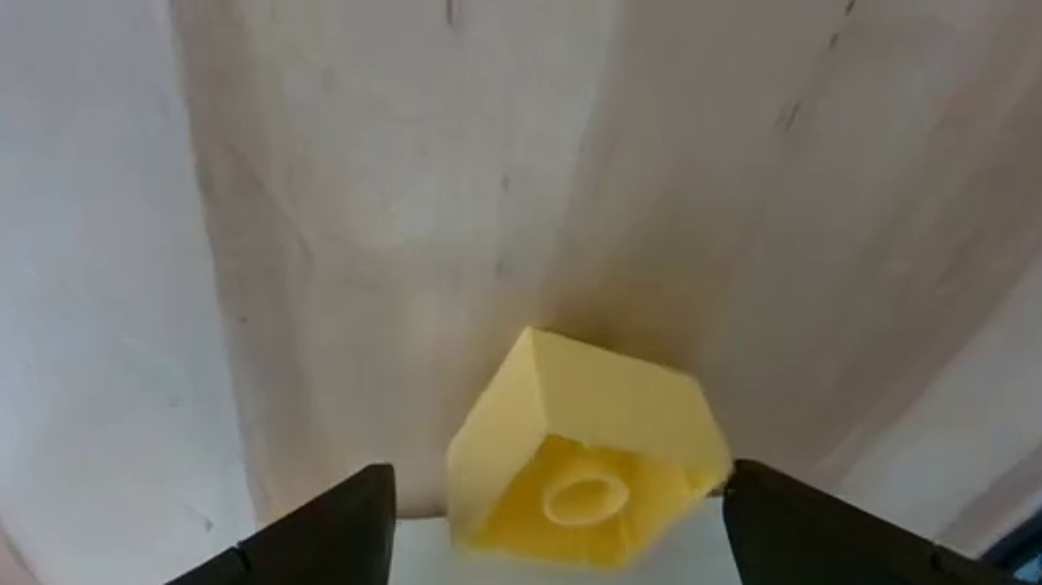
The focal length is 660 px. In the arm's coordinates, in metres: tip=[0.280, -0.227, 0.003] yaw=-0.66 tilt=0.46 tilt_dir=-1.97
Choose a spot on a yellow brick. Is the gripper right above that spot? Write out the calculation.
Yellow brick: pixel (586, 449)
Spot straight below the gripper: (566, 488)
Gap right in the picture ~ 0.001 m
Gap up in the picture ~ 0.015 m
Picture right, in the arm's axes = (cos(yaw), sin(yaw)) = (cos(-0.66), sin(-0.66)) = (0.790, -0.613)
Picture up, in the arm's axes = (-sin(yaw), cos(yaw)) = (0.613, 0.790)
Move = gap right * picture right + gap up * picture up = 0.001 * (0.790, -0.613) + 0.015 * (0.613, 0.790) = (0.010, 0.011) m
New position = tip + move = (0.280, -0.227) + (0.010, 0.011) = (0.290, -0.216) m
Length of the move = sqrt(0.010**2 + 0.011**2) = 0.015 m
Lined up (within 0.02 m)? 0.015 < 0.02, so yes
